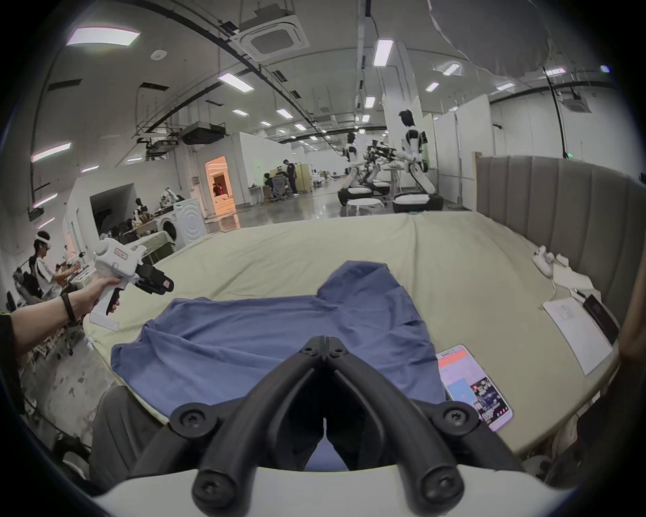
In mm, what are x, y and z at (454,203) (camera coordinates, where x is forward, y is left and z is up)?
(2981, -2479, 1047)

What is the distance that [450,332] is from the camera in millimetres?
261

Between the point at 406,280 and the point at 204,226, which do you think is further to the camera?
the point at 204,226

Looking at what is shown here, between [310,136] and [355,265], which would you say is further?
[310,136]

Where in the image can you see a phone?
(471,384)

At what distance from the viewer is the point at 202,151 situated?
6265 millimetres

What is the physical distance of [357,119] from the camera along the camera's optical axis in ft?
22.104

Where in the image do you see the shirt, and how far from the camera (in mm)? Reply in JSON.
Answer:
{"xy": [261, 333], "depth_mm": 330}

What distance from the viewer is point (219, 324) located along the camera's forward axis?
359mm

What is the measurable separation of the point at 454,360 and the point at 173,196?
134.77 inches

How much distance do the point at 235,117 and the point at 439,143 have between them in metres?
8.340

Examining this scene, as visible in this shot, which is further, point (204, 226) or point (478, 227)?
point (204, 226)

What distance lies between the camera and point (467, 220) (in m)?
0.782

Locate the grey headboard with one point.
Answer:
(559, 202)

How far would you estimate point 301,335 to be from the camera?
0.316m

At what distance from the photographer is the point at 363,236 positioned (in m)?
0.758

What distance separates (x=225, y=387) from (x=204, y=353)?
0.095 m

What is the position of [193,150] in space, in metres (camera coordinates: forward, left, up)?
(6.070, 5.505, 4.598)

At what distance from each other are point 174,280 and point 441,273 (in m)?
0.917

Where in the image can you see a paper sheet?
(573, 329)

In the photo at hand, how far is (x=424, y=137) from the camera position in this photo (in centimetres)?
195.1
